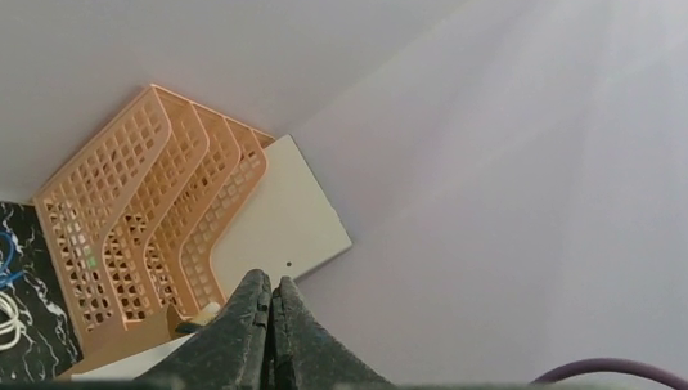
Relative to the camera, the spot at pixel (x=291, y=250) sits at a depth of 947mm.
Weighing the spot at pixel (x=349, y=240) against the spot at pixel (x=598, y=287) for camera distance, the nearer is the spot at pixel (x=598, y=287).
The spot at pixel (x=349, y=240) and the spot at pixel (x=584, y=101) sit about 404mm from each other.
